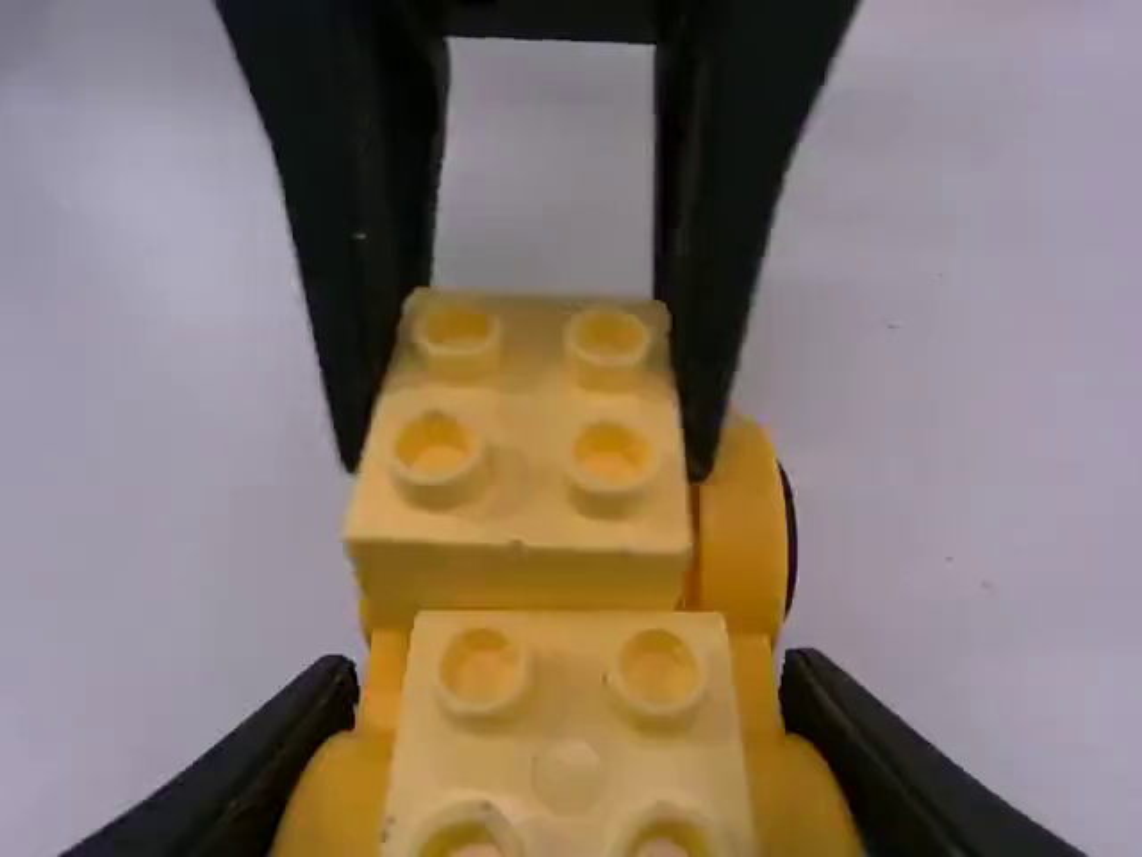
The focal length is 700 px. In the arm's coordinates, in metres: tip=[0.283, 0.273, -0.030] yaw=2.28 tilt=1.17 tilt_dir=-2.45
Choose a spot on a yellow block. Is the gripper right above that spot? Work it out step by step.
Yellow block: pixel (561, 732)
Where the gripper would land: (578, 693)
Error right in the image ~ -0.002 m
Error up in the image ~ -0.015 m
Image right, in the arm's axes = (cos(yaw), sin(yaw)) = (cos(2.28), sin(2.28)) = (-0.651, 0.759)
Image up, in the arm's axes = (-sin(yaw), cos(yaw)) = (-0.759, -0.651)
Move = error right * image right + error up * image up = -0.002 * (-0.651, 0.759) + (-0.015) * (-0.759, -0.651) = (0.013, 0.008) m
Target = tip + move = (0.283, 0.273) + (0.013, 0.008) = (0.296, 0.281) m
Distance to move = sqrt(0.013**2 + 0.008**2) = 0.015 m
Lined up (within 0.02 m)? 0.015 < 0.02, so yes
